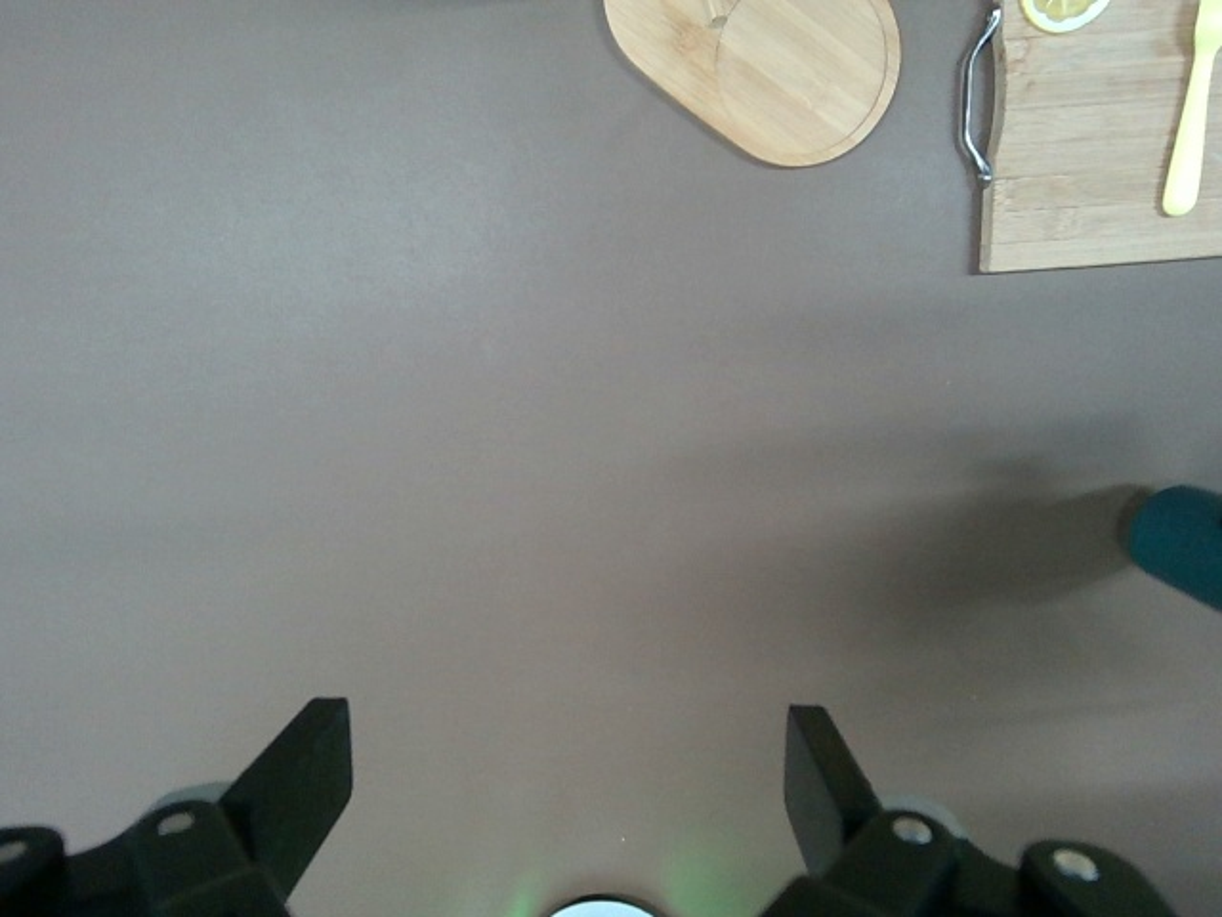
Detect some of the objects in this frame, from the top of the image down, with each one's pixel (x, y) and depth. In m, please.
1. round wooden board: [795, 83], 0.513 m
2. rectangular wooden cutting board: [1085, 121], 0.513 m

